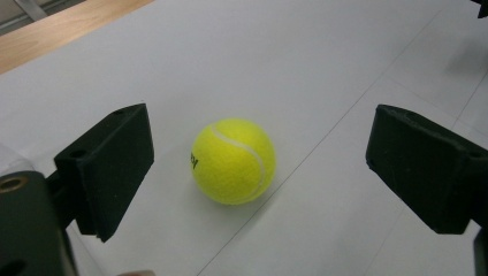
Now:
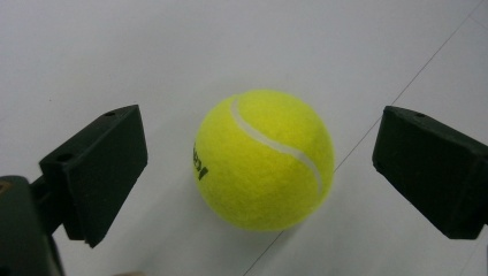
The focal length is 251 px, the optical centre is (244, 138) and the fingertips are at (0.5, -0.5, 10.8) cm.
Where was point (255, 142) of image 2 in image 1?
[223, 141]
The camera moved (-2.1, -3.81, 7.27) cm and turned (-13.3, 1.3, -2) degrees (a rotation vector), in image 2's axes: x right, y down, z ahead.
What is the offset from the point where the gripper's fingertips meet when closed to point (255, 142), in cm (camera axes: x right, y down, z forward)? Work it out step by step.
Match in image 1: (223, 141)
Lens distortion: small
With the camera's turn undone = (223, 141) rotated by (13.3, -1.3, 2) degrees = (218, 81)
Disparity in y = 81 − 142 = -61 px
Pixels from centre = 81 − 138 = -57 px
Depth = (focal length × move down − pixels from centre × move ahead) ÷ disparity = (251 × (-3.81) − (-57) × 7.27) ÷ (-61) = (-956.31 − (-414.39)) ÷ (-61) = -541.92 ÷ (-61) = 8.9 cm
Right of the camera = (x − centre x) × depth ÷ focal length = (255 − 244) × 8.9 ÷ 251 = 0.4 cm
Down from the camera = (y − centre y) × depth ÷ focal length = (142 − 138) × 8.9 ÷ 251 = 0.1 cm
From the fingertips = (right, down, depth) − fingertips = (0.4, 0.1, 8.9) − (0.5, -0.5, 10.8) = (-0.1, 0.6, -1.9) cm
Between the fingers? yes
